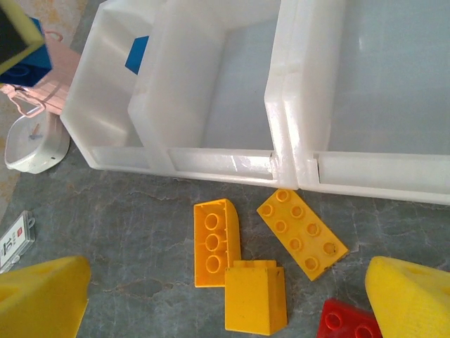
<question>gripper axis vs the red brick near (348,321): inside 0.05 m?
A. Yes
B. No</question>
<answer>B</answer>
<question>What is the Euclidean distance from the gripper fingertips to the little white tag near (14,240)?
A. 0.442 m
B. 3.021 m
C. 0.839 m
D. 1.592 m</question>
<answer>A</answer>
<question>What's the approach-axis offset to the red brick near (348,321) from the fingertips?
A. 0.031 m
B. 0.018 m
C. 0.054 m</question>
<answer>A</answer>
